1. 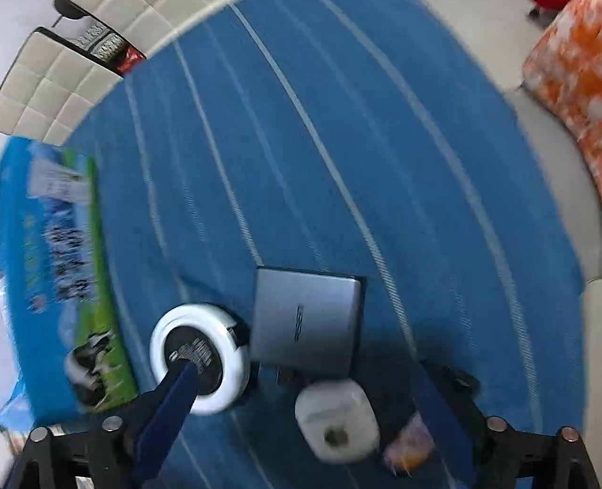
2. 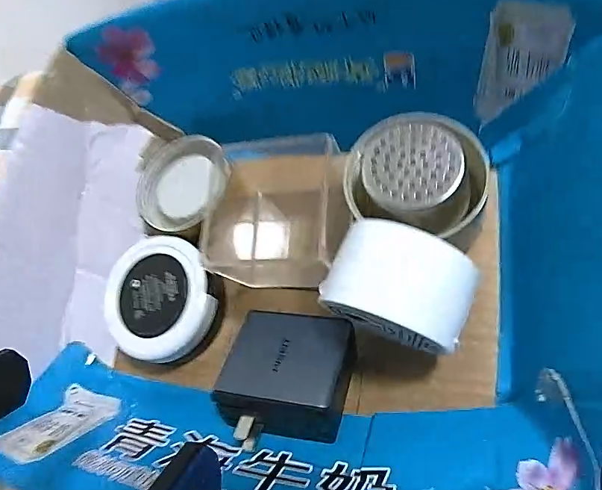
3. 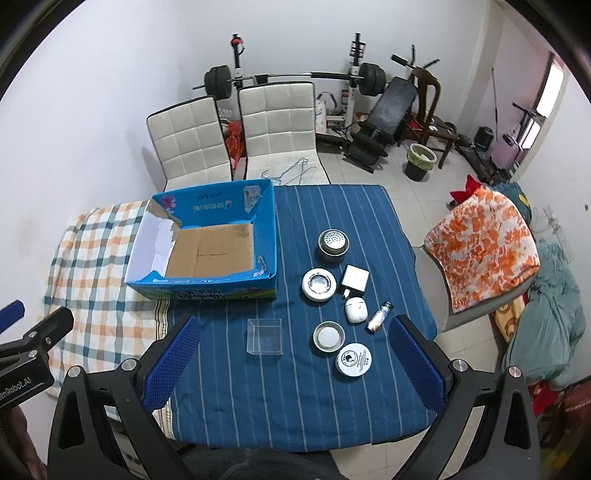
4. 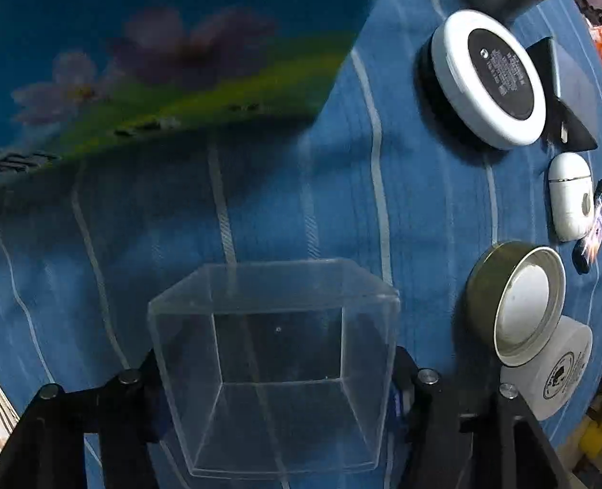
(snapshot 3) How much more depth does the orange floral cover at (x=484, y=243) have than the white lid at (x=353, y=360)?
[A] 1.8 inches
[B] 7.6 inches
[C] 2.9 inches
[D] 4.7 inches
B
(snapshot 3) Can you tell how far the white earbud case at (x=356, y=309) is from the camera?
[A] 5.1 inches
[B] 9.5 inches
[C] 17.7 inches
C
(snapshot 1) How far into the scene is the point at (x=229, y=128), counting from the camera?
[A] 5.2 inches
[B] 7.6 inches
B
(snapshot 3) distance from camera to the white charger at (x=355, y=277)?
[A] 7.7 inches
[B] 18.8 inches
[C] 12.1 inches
B
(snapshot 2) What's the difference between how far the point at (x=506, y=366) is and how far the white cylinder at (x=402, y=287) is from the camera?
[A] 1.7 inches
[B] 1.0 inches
A
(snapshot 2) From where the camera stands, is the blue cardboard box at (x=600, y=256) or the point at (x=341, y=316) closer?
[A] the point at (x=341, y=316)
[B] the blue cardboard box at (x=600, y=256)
B
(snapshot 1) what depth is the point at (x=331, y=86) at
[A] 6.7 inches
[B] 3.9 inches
A
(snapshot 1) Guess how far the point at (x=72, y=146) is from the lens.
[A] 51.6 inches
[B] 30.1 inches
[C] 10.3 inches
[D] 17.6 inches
C
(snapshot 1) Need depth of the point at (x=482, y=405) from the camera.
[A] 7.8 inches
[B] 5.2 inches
B
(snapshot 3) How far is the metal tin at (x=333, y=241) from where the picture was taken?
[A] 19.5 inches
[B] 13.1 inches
A
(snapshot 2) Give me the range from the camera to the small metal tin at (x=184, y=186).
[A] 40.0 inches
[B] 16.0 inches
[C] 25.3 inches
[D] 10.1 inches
D
